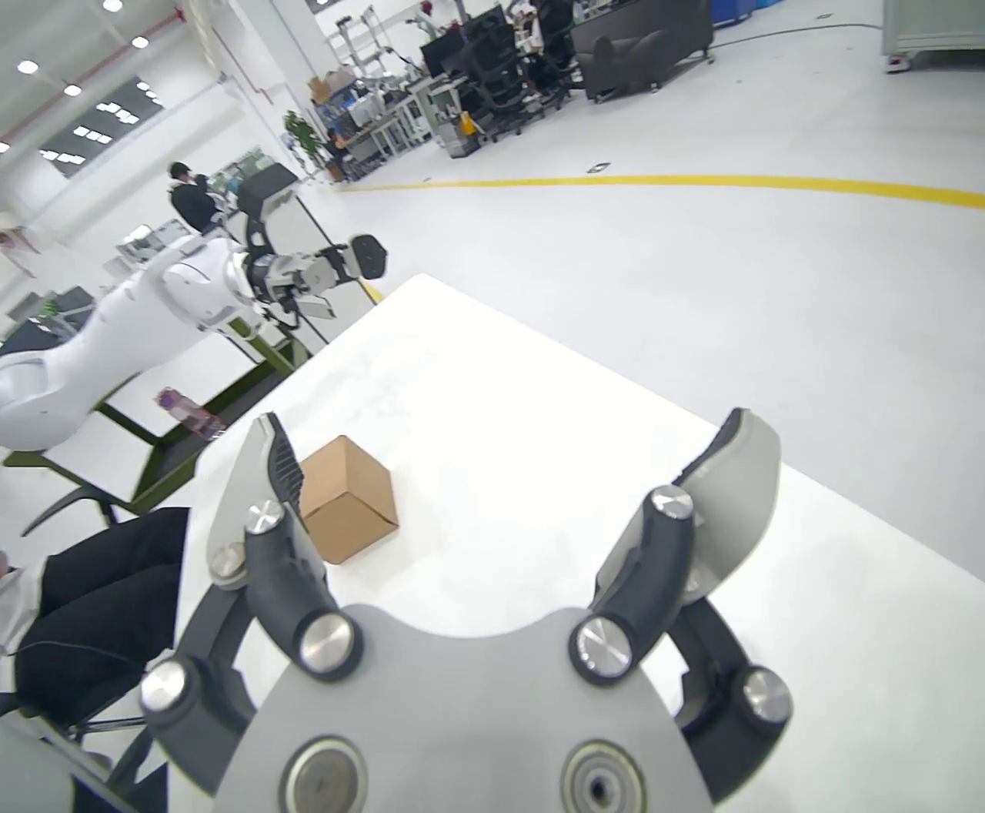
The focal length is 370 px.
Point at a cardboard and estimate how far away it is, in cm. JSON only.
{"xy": [347, 495], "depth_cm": 32.8}
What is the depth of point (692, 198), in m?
1.637
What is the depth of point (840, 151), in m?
1.411
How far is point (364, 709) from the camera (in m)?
0.050
